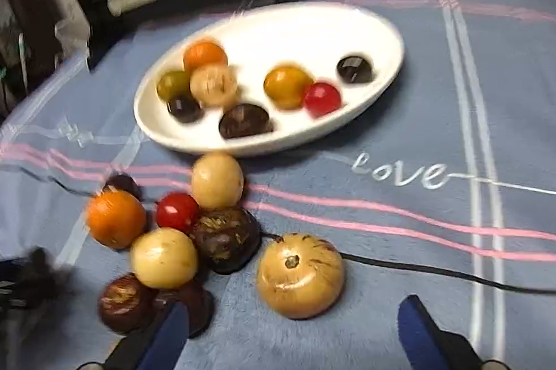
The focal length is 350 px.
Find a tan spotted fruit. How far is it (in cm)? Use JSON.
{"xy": [300, 275], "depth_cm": 16.9}
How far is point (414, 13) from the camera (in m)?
0.34
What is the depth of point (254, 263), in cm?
20.9
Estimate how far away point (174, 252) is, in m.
0.18
